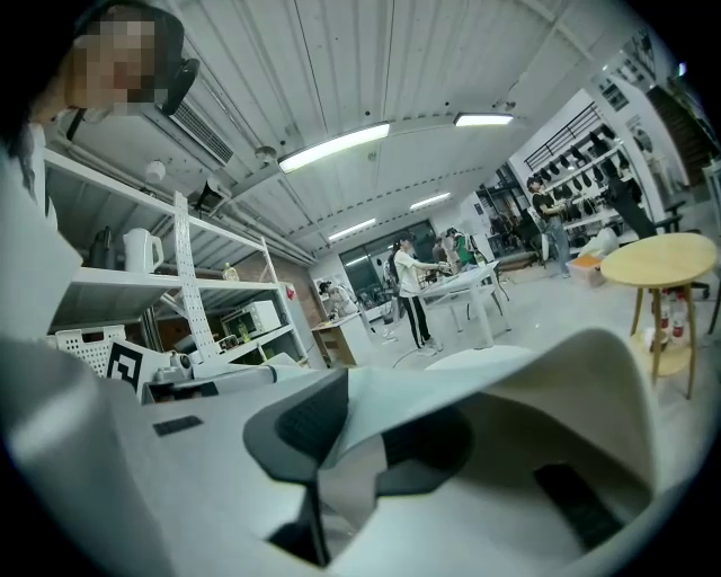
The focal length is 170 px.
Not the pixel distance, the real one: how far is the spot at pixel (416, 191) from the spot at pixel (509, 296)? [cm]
307cm
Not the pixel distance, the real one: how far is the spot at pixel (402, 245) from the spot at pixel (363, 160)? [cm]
151cm
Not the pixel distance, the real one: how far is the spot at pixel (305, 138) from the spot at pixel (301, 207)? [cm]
147cm
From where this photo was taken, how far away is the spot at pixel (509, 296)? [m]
2.25m
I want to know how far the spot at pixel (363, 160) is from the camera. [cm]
228cm
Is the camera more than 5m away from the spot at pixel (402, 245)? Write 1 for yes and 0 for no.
0
